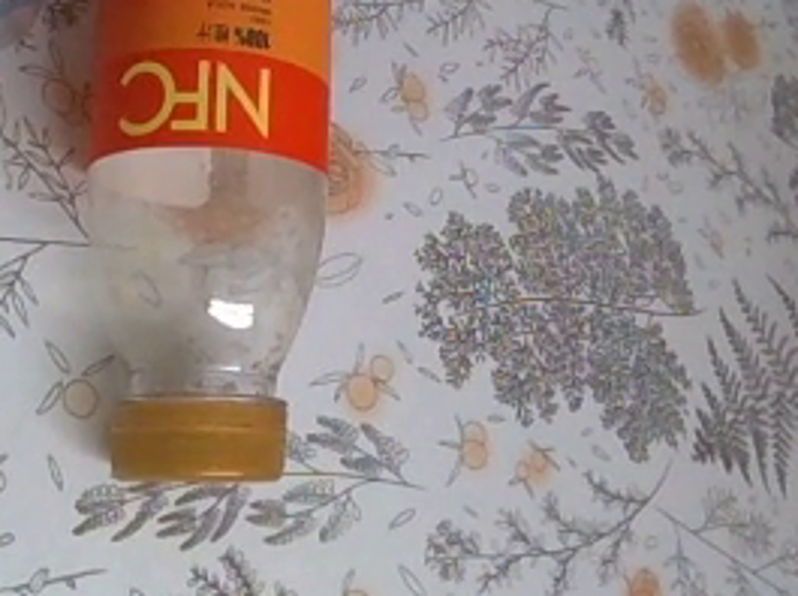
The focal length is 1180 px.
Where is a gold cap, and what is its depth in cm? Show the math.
Position in the image: (170, 437)
Edges: (109, 437), (284, 437)
Span in the image = 284 - 109 = 175 px
True span: about 3.9 cm
Distance = focal length * true span / span in the image = 1180 * 3.9 / 175 = 26.3 cm
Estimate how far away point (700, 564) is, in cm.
43.4
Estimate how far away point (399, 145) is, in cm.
38.2
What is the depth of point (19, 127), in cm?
29.1
